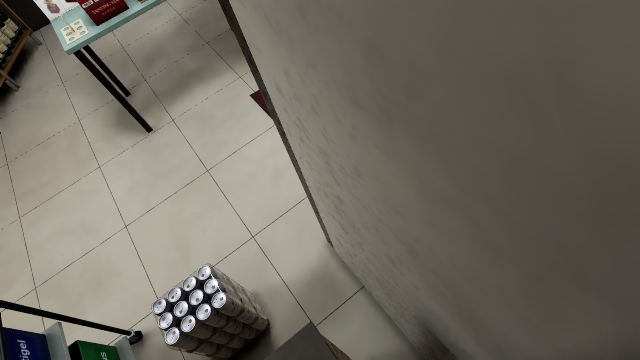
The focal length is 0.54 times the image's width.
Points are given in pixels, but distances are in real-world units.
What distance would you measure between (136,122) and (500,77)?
9.382 feet

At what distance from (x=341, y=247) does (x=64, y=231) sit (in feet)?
6.062

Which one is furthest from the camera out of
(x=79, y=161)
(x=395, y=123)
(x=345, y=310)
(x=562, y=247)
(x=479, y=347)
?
(x=79, y=161)

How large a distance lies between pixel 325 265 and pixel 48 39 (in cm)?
370.2

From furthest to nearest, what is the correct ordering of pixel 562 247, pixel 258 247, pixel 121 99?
pixel 121 99
pixel 258 247
pixel 562 247

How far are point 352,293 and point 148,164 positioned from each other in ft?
5.352

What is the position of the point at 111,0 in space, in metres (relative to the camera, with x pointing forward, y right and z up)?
(1.946, -1.143, 0.984)

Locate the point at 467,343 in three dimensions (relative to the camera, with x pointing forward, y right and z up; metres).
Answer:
(0.778, 0.323, -0.358)

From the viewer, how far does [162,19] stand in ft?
10.935

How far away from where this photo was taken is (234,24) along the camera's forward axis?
0.758 meters

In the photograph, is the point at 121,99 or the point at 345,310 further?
the point at 121,99

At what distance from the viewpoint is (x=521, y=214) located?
0.329 metres

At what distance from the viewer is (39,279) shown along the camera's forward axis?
2102 mm

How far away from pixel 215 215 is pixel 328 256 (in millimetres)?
737

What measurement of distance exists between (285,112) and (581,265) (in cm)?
68.5

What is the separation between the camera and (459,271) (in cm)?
55.0

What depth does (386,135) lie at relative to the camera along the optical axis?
1.532 ft

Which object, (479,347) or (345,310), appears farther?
(345,310)

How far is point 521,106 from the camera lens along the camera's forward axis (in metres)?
0.251

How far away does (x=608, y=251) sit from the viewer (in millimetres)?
267

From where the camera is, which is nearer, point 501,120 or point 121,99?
point 501,120

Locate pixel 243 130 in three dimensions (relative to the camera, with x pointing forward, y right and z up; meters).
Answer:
(2.418, -0.521, 0.337)

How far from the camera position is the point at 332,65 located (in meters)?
0.473
